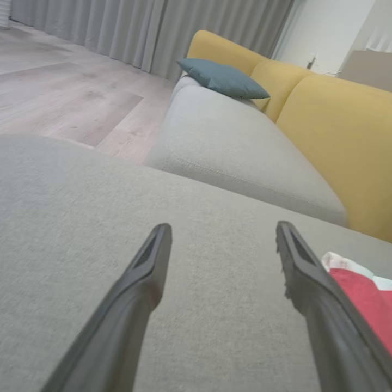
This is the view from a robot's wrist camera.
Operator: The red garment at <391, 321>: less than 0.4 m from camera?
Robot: Yes.
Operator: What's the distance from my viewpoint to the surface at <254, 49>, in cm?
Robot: 340.0 cm.
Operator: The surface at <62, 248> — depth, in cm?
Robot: 24.3 cm.
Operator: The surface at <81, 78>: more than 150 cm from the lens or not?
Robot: Yes.
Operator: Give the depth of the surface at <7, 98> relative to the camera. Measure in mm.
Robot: 1396 mm.
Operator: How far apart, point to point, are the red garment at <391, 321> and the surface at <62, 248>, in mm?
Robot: 306 mm.
